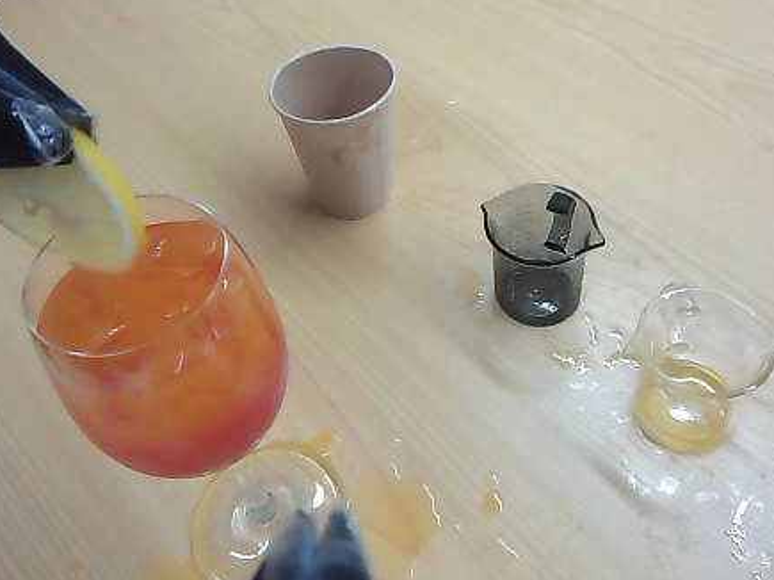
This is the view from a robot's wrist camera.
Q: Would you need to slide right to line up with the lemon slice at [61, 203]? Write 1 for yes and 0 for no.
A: 0
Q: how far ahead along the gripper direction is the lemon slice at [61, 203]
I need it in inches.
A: 6
